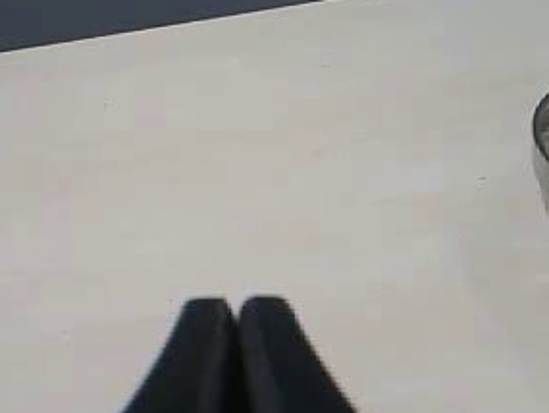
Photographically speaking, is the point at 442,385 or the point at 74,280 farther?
the point at 74,280

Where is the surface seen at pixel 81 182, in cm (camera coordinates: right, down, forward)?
(-10.6, -1.3, 51.9)

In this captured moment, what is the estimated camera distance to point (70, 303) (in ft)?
1.42

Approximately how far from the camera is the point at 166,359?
0.326 feet

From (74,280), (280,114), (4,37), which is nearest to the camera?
(74,280)

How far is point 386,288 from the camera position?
1.391 ft

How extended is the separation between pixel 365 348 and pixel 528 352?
0.06m

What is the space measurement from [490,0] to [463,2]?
1.9 centimetres

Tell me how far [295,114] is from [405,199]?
0.11m

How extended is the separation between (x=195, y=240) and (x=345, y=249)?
0.241ft

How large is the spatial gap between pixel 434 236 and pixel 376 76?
173mm

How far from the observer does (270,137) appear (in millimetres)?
542

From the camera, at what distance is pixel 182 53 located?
0.65 metres

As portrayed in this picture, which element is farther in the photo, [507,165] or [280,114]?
[280,114]

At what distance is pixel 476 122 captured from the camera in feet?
1.77

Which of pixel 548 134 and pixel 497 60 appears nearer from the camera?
pixel 548 134

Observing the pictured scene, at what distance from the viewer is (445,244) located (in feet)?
1.47

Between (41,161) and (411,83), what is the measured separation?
22.9cm

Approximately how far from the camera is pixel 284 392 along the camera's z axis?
9.3 centimetres

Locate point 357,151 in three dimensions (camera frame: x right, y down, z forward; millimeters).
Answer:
(45, -30, 523)

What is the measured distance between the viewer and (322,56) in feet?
2.06

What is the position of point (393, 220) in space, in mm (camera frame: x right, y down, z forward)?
(58, 7, 466)

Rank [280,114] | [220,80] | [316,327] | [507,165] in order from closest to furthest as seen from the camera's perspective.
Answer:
[316,327]
[507,165]
[280,114]
[220,80]
